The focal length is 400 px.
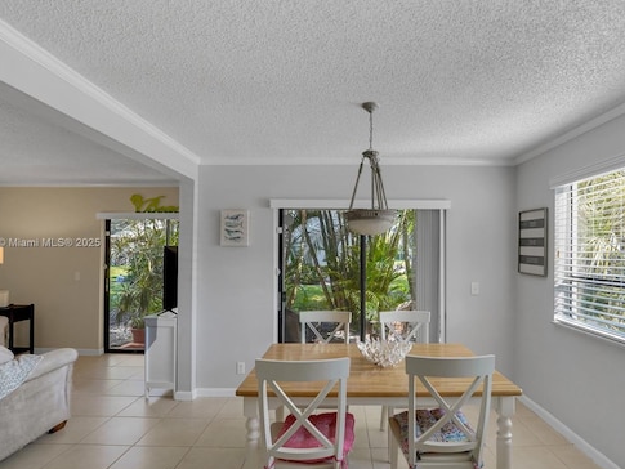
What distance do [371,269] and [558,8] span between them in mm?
2927

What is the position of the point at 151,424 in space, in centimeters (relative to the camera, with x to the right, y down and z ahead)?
(-133, 159, 344)

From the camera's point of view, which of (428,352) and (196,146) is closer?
(428,352)

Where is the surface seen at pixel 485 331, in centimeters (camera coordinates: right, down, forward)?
(173, 98, 384)

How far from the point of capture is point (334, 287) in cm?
416

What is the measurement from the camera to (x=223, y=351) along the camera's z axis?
406cm

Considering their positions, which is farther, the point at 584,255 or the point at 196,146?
the point at 196,146

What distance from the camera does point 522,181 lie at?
12.3ft

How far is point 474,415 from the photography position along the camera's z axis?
3.32 metres

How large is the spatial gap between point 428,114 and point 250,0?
1534 millimetres

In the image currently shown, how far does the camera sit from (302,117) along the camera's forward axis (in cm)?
285

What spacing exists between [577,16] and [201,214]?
3.45m

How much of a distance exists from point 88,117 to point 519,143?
318 cm

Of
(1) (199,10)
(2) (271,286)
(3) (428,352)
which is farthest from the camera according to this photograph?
(2) (271,286)

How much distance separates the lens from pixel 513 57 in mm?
1869

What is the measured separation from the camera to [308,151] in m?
3.78

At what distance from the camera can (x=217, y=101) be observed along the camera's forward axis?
8.51ft

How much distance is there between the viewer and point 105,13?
167 centimetres

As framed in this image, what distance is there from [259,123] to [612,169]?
2441 mm

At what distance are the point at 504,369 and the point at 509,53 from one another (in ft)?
10.2

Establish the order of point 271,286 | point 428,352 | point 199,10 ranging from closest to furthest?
1. point 199,10
2. point 428,352
3. point 271,286

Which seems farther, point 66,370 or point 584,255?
point 66,370

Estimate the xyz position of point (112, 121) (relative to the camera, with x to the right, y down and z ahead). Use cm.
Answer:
(-124, -71, 266)
